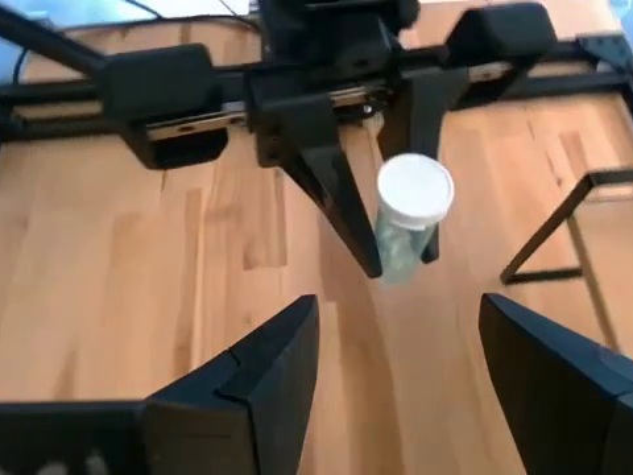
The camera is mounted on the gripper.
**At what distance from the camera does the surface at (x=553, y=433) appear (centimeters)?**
Approx. 6.9 cm.

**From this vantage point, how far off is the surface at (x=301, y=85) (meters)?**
Approx. 0.169 m.

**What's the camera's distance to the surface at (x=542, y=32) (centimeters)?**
Approx. 18.5 cm.

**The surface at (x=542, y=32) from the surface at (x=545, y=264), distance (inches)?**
Approx. 10.8 in.

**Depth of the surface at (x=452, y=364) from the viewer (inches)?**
Approx. 14.5 in.

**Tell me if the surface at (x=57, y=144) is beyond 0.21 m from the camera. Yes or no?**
Yes.

